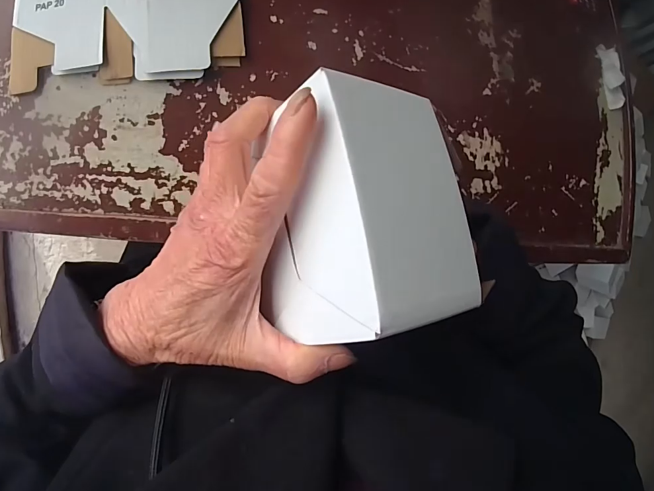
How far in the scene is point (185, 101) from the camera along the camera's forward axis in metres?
0.298

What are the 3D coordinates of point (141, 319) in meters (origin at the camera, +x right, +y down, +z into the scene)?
(-0.093, 0.039, 0.191)

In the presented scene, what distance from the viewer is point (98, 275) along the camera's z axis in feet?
0.727

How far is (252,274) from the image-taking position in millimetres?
184

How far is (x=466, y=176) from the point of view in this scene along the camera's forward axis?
0.382 meters

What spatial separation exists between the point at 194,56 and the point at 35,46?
0.140m

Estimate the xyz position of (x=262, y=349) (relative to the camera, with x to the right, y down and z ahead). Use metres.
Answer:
(-0.029, 0.049, 0.187)

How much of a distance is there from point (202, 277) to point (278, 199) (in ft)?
0.173

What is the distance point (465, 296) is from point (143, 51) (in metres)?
0.285

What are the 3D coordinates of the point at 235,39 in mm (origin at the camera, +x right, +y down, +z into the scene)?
(-68, -167, 295)

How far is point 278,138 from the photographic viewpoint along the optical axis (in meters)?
0.159

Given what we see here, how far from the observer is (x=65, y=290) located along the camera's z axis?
0.200 meters

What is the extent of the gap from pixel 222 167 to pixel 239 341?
0.085 metres

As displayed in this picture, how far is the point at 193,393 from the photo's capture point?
20.8 cm

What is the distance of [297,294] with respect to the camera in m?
0.191

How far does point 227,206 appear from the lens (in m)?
0.190
